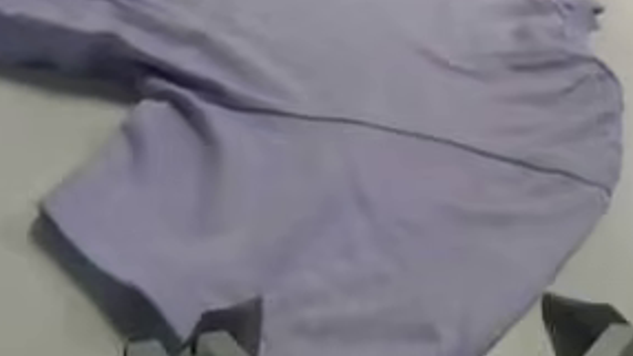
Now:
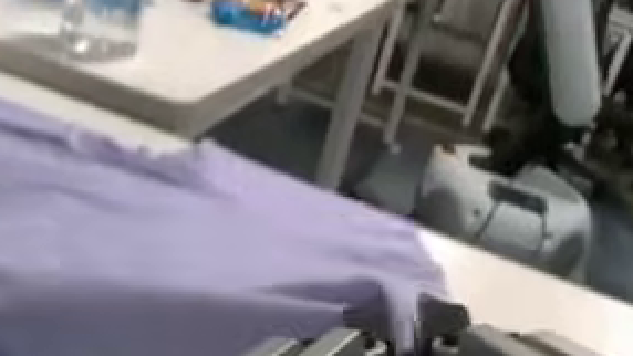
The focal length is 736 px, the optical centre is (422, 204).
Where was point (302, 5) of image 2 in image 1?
out of view
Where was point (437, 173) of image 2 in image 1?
out of view
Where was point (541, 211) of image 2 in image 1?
hidden
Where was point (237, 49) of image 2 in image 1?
out of view
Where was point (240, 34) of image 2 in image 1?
out of view
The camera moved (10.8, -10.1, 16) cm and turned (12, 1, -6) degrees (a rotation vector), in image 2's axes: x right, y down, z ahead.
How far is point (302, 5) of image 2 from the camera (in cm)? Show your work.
Same point in image 1: out of view, so can't triangulate
Depth ≈ 114.2 cm
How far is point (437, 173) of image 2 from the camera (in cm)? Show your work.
Same point in image 1: out of view, so can't triangulate
Depth ≈ 225.8 cm
